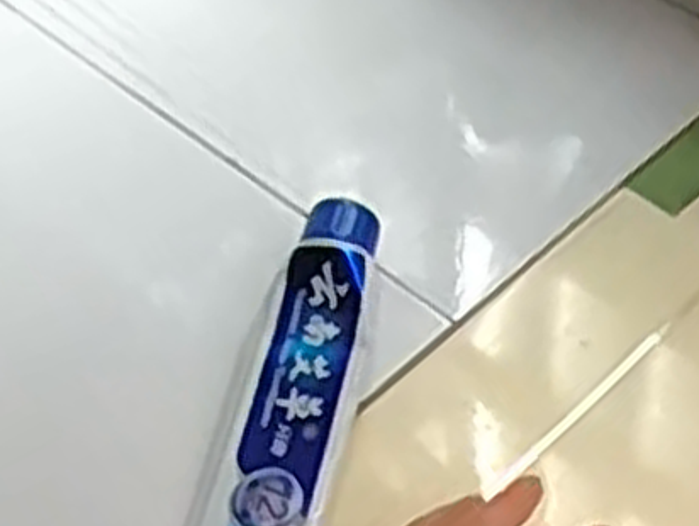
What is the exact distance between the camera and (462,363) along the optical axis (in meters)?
0.55

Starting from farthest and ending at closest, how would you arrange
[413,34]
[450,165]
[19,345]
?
[450,165] → [413,34] → [19,345]

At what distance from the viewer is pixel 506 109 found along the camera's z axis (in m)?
1.09

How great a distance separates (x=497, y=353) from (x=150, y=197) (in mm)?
355

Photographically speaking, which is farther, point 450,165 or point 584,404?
point 450,165

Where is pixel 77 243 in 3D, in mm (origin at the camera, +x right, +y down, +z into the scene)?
(-171, -12, 846)

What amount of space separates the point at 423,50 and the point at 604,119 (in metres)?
0.19

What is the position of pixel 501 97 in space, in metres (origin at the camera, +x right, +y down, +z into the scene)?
(0.124, -0.134, 1.086)

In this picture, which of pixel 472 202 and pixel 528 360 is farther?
pixel 472 202

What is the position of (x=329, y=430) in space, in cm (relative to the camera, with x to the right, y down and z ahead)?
(-0.8, 6.5, 51.6)

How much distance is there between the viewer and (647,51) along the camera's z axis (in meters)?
1.08

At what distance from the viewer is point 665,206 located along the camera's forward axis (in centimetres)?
59.5

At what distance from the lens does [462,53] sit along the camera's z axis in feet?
3.41

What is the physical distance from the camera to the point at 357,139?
1063 millimetres

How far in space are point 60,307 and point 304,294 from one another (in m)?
0.39

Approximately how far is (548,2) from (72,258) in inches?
16.76

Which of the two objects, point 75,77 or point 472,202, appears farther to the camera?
point 472,202

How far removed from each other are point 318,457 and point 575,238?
0.16m

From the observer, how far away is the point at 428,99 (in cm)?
105.9

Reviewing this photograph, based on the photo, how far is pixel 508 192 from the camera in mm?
1145

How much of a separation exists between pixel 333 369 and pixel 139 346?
0.45 meters

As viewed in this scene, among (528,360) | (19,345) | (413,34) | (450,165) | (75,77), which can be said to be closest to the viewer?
(528,360)

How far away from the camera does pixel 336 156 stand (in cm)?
106.9
